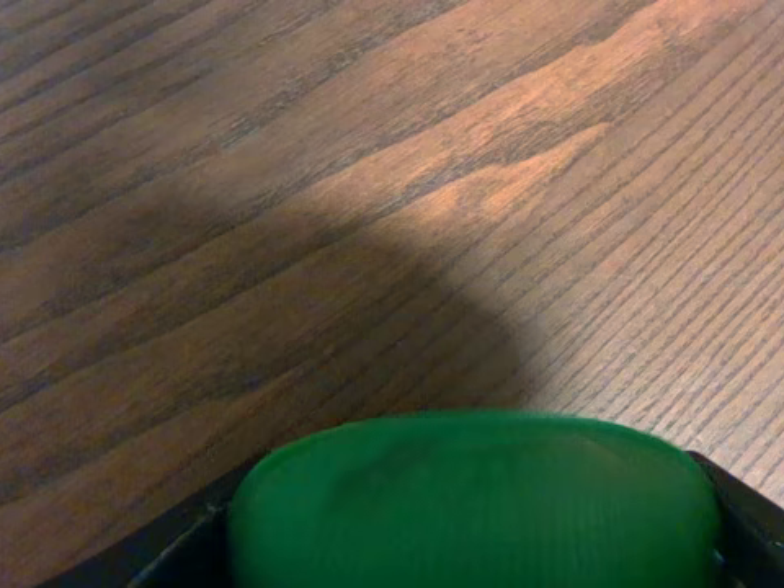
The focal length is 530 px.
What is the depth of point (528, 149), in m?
0.134
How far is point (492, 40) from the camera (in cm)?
13.6
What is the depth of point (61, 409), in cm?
10.6
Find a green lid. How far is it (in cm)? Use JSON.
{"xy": [446, 498], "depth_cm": 6.9}
